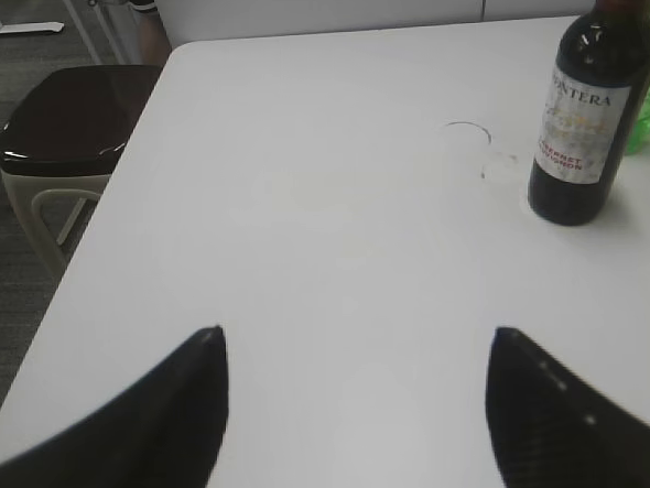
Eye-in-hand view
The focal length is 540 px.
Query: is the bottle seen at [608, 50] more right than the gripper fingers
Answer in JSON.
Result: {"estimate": true}
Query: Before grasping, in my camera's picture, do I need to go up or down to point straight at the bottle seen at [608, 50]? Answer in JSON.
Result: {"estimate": "up"}
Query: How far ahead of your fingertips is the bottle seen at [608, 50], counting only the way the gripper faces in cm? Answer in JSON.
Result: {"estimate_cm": 24.2}
